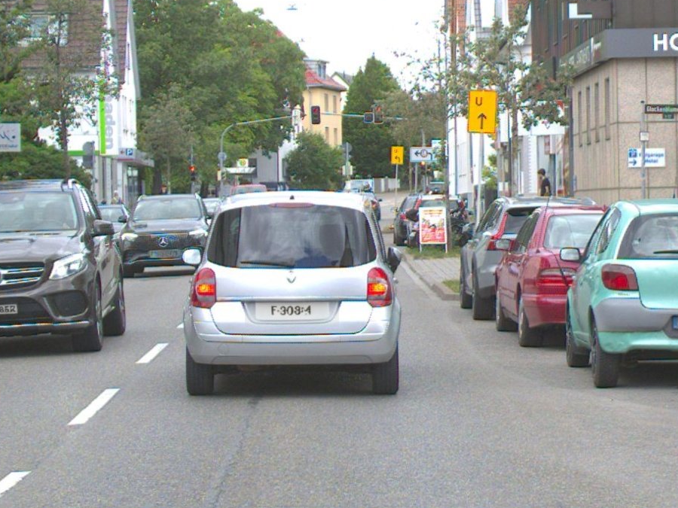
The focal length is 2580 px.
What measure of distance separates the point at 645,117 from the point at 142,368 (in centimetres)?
3333

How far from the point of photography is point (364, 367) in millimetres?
18995

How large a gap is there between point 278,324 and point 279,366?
1.09 feet

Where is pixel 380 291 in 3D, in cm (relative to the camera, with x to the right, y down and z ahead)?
(31, 28, 1919)

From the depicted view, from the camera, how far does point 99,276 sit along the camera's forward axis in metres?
26.2

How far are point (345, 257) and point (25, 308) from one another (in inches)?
299

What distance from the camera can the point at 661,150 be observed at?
55.9 m

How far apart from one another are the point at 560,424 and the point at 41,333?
364 inches

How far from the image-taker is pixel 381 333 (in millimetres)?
19025

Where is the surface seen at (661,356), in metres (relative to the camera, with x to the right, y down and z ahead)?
(2.52, 0.80, 20.21)

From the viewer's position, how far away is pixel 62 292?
85.2ft

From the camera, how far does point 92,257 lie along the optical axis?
1029 inches

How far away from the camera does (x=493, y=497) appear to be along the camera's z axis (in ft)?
44.9

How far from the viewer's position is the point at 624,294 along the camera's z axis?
20.3 meters

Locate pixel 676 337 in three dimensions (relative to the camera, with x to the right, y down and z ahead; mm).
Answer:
(2643, 652, 20162)

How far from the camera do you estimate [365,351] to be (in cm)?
1894
